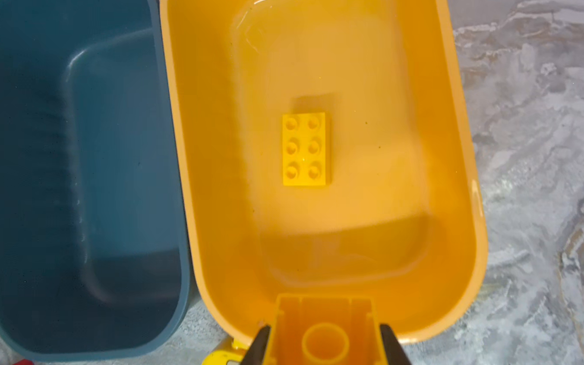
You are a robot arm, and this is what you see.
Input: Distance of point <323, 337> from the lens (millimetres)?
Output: 81 mm.
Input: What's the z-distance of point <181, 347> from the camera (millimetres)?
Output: 264 mm.
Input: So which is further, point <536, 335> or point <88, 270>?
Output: Point <88, 270>.
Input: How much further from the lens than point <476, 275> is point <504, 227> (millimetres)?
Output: 52 mm.
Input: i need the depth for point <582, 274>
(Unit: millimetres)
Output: 173 mm.
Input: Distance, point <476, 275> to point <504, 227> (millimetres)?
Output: 78 mm.
